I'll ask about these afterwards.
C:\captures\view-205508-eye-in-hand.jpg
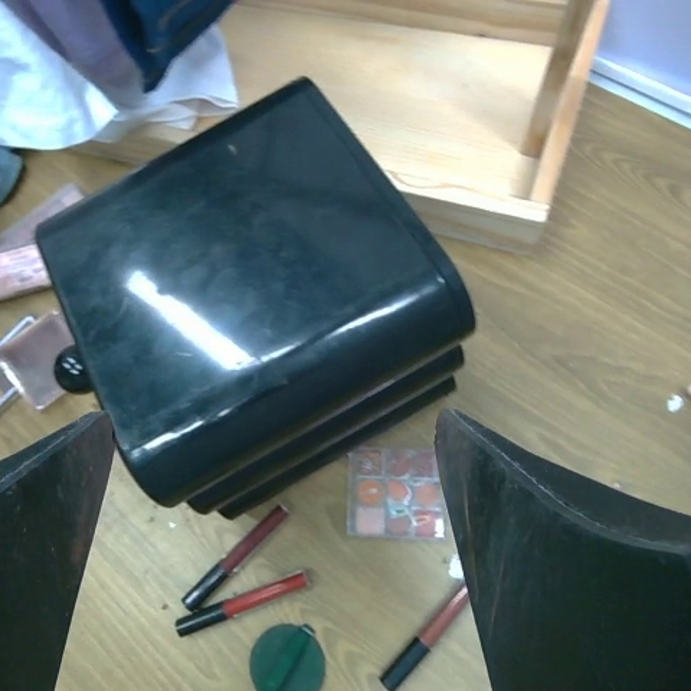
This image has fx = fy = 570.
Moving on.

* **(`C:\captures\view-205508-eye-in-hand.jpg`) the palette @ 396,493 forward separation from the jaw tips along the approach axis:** 0.105 meters.
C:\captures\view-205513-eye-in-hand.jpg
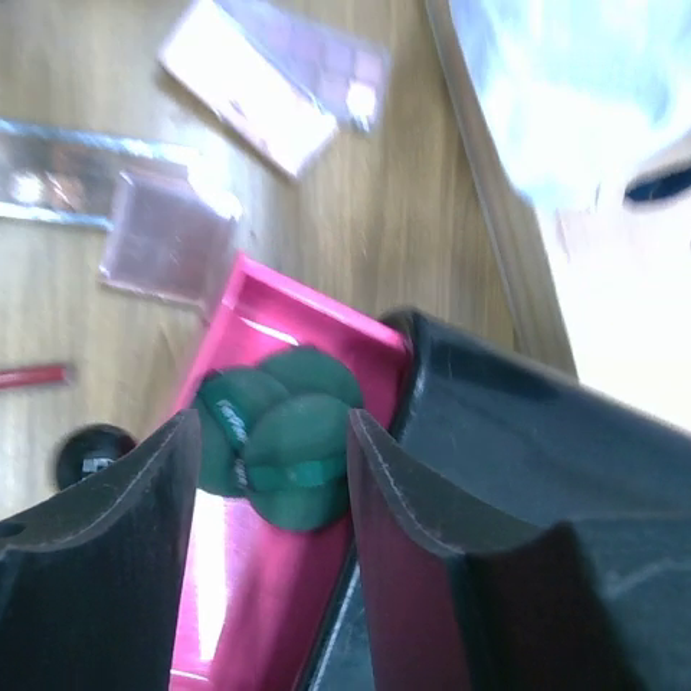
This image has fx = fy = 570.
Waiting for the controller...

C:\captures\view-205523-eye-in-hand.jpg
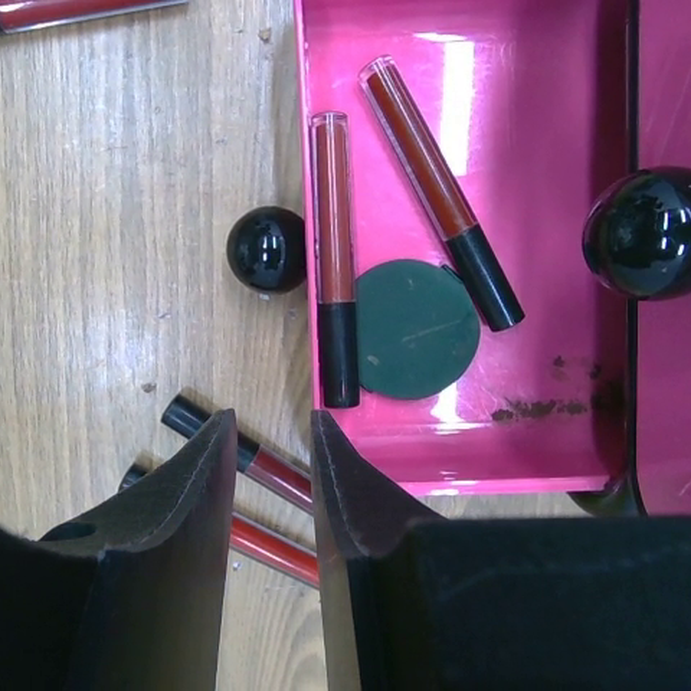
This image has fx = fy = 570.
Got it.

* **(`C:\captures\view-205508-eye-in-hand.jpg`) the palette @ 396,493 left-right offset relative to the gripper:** Right 0.082 meters.
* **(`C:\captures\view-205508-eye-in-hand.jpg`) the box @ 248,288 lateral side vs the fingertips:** Left.
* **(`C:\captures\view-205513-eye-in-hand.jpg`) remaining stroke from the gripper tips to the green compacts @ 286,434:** 0.028 meters.
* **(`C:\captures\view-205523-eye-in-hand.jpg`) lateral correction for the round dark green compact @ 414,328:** Right 0.050 meters.
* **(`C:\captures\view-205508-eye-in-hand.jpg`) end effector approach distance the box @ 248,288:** 0.131 meters.
